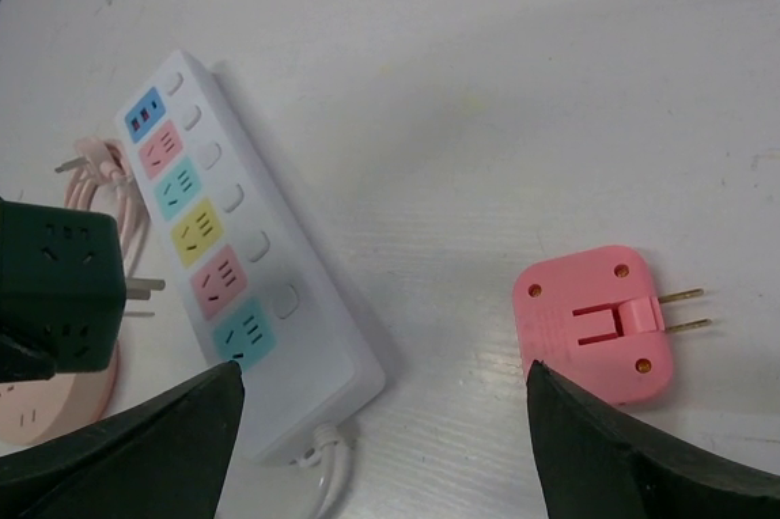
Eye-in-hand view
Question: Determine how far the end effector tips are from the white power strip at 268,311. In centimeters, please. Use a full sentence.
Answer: Measured from the fingertips, the white power strip at 268,311 is 14.4 cm away.

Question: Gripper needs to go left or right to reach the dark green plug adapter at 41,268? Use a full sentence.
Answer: With the gripper as reference, the dark green plug adapter at 41,268 sits to the left.

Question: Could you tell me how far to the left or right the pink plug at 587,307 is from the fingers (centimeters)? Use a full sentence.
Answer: The left/right gap between the gripper fingers and the pink plug at 587,307 measures 8.1 cm to the right.

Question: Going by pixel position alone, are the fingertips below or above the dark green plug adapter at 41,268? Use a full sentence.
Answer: The fingertips appear below the dark green plug adapter at 41,268 in the camera image.

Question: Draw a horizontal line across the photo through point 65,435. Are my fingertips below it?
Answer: No.

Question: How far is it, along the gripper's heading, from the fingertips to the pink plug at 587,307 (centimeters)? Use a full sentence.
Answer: The pink plug at 587,307 lies ahead of the gripper tips, along the gripper axis, by 6.1 cm.

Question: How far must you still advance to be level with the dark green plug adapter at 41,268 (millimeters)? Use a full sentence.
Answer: The forward offset of the dark green plug adapter at 41,268 from the gripper's fingertips along the gripper's pointing direction is 62 mm.

